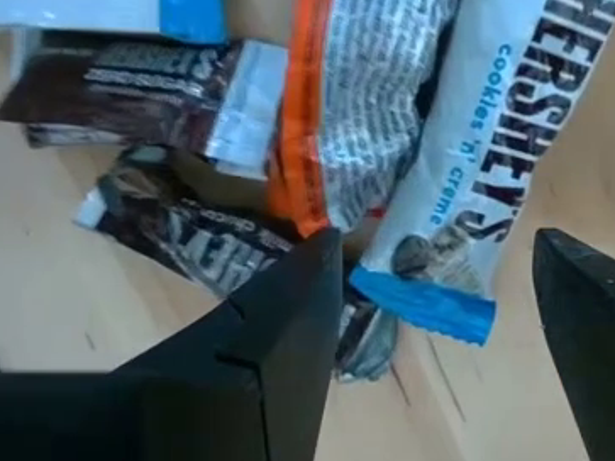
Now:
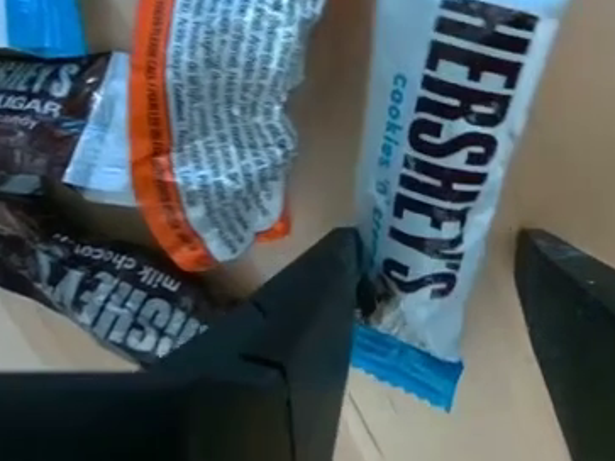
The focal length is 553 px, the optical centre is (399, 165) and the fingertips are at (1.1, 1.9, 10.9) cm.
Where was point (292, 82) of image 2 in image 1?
[426, 76]
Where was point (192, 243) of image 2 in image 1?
[318, 215]
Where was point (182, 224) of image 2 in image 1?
[316, 197]
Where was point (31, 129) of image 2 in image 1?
[178, 106]
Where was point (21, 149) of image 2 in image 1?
[166, 124]
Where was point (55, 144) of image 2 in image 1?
[194, 121]
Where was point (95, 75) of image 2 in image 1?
[231, 61]
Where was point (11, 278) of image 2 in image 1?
[139, 238]
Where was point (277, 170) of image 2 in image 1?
[402, 154]
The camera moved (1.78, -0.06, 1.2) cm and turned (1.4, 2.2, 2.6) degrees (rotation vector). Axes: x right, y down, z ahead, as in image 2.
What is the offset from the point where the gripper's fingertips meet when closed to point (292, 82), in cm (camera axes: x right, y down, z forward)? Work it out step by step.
Same point in image 1: (426, 76)
Lens distortion: small
Corrected for the turn = (426, 76) rotated by (-1.4, -2.2, -2.6) degrees = (401, 89)
Disparity in x = 401 − 292 = 109 px
Pixels from centre = 401 − 399 = 2 px
Depth = (focal length × move right − pixels from centre × move ahead) / disparity = (553 × 1.78 − 2 × 1.2) / 109 = (984.34 − 2.4) / 109 = 981.94 / 109 = 9.0 cm
Right of the camera = (x − centre x) × depth / focal length = (292 − 399) × 9.0 / 553 = -1.7 cm
Down from the camera = (y − centre y) × depth / focal length = (82 − 165) × 9.0 / 553 = -1.4 cm
Offset = (right, down, depth) − fingertips = (-1.7, -1.4, 9.0) − (1.1, 1.9, 10.9) = (-2.8, -3.3, -1.9) cm
Between the fingers? no
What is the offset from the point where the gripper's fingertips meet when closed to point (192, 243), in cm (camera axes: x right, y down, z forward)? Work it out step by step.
Same point in image 1: (318, 215)
Lens distortion: small
Corrected for the turn = (318, 215) rotated by (-1.4, -2.2, -2.6) degrees = (299, 233)
Disparity in x = 299 − 192 = 107 px
Pixels from centre = 299 − 399 = -100 px
Depth = (focal length × move right − pixels from centre × move ahead) / disparity = (553 × 1.78 − (-100) × 1.2) / 107 = (984.34 − (-120)) / 107 = 1104.34 / 107 = 10.3 cm
Right of the camera = (x − centre x) × depth / focal length = (192 − 399) × 10.3 / 553 = -3.9 cm
Down from the camera = (y − centre y) × depth / focal length = (243 − 165) × 10.3 / 553 = 1.5 cm
Offset = (right, down, depth) − fingertips = (-3.9, 1.5, 10.3) − (1.1, 1.9, 10.9) = (-5.0, -0.4, -0.6) cm
Between the fingers? maybe
